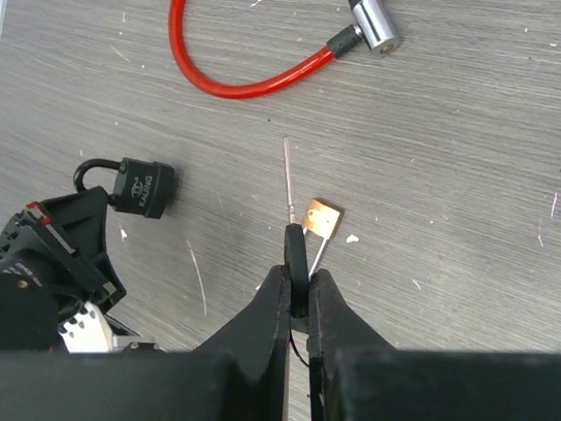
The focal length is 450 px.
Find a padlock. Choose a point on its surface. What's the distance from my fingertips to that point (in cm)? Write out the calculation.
Where the fingertips would meet: at (299, 276), depth ≈ 14.9 cm
Padlock: at (144, 177), depth ≈ 42.9 cm
Forward = object depth - fingertip depth = 42.9 - 14.9 = 28.0 cm
Right of the fingertips ≈ -15.4 cm
Down from the fingertips ≈ -6.1 cm
Straight-line distance = √(forward² + right² + down²) = √(28.0² + (-15.4)² + (-6.1)²) = 32.5 cm
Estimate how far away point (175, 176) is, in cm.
46.9
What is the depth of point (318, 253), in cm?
39.3
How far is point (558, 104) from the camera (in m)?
0.307
